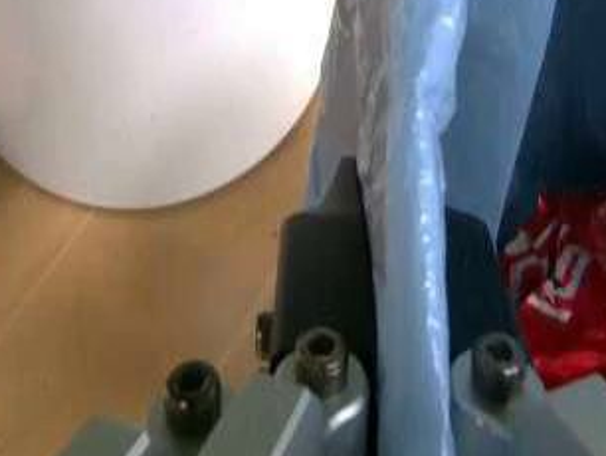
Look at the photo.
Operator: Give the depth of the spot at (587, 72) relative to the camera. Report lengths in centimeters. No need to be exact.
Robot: approximately 23cm
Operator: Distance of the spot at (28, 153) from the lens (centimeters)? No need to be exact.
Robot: approximately 46cm
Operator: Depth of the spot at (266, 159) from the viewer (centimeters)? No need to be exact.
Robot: approximately 53cm
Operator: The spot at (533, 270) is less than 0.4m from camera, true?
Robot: yes
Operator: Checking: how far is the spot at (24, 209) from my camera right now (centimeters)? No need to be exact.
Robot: approximately 50cm
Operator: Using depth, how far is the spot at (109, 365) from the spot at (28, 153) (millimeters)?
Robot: approximately 128mm
